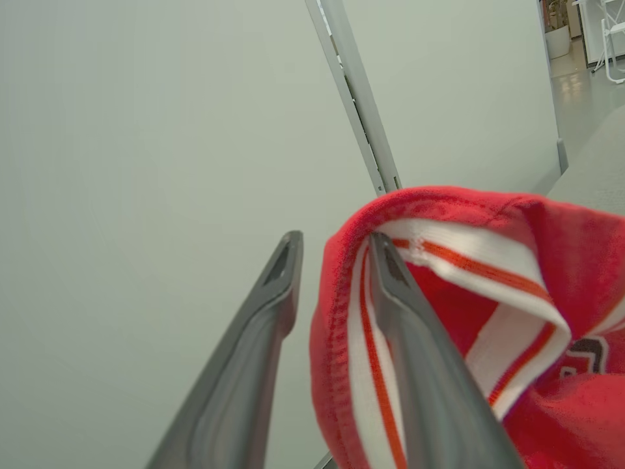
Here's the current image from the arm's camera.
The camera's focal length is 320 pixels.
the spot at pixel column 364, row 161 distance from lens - 63.3 cm
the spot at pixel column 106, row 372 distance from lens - 41.3 cm
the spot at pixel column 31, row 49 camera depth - 33.8 cm
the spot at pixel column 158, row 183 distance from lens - 42.9 cm
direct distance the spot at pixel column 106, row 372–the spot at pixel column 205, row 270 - 17.4 cm
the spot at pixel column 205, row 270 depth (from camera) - 47.5 cm
